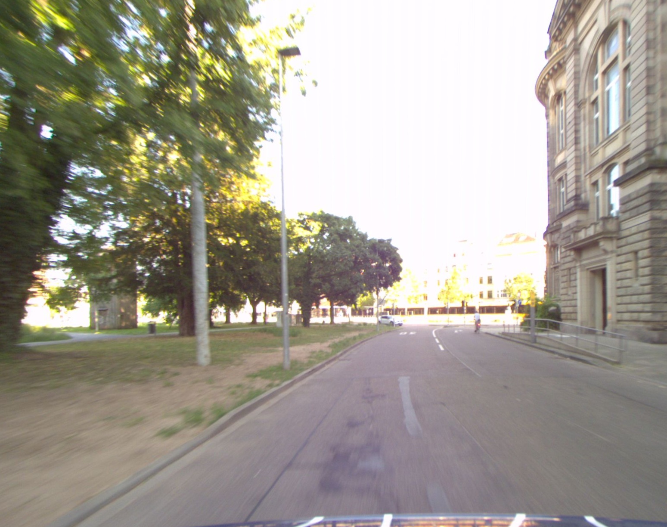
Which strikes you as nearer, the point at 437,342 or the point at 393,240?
the point at 437,342

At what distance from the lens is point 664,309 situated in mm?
12745

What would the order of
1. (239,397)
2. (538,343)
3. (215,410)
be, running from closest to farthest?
(215,410) → (239,397) → (538,343)

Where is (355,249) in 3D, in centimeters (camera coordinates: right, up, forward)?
(207, 103, 3240)

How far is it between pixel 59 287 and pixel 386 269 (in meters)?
24.3

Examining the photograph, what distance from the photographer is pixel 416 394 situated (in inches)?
301

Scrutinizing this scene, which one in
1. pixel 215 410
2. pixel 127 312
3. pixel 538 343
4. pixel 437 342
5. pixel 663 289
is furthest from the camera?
pixel 127 312

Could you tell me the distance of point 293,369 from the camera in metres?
11.4

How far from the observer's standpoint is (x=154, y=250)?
24047 millimetres

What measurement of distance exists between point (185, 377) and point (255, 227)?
47.6ft

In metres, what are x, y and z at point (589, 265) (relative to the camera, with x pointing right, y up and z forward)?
(12.36, -0.05, 17.44)

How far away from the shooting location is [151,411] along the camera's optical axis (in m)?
6.69

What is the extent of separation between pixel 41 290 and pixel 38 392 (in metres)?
4.76

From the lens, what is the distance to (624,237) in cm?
1491

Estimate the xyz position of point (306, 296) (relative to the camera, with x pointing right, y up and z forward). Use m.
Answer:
(-2.12, -3.07, 35.23)

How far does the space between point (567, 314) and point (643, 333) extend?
6.83 m

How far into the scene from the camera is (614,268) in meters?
15.3

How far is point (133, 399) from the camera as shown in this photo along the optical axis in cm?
757

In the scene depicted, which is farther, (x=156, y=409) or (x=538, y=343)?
(x=538, y=343)

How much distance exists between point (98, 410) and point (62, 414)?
18.3 inches

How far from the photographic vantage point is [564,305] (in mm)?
20122

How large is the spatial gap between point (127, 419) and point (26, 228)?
704 centimetres

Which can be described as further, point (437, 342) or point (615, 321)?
point (437, 342)
